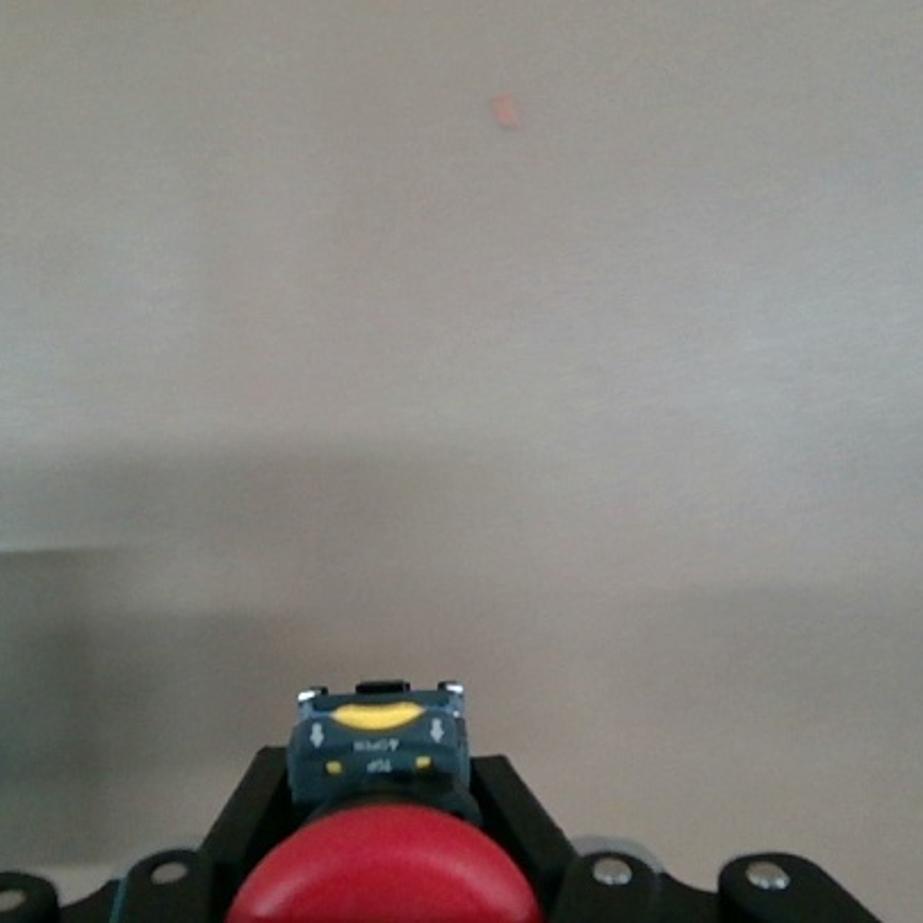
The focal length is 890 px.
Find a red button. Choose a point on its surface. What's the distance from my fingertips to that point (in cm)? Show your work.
Where the fingertips would meet: pixel (389, 797), depth ≈ 16.4 cm
Red button: pixel (388, 903), depth ≈ 10.1 cm
Ahead = object depth - fingertip depth = 10.1 - 16.4 = -6.3 cm
Right of the fingertips ≈ 0.4 cm
Down from the fingertips ≈ -1.2 cm
Distance = √(ahead² + right² + down²) = √((-6.3)² + 0.4² + (-1.2)²) = 6.4 cm
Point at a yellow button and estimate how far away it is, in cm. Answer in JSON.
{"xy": [363, 716], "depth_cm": 13.9}
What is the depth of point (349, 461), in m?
0.296
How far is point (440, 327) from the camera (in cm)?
29.3
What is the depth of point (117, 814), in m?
0.305
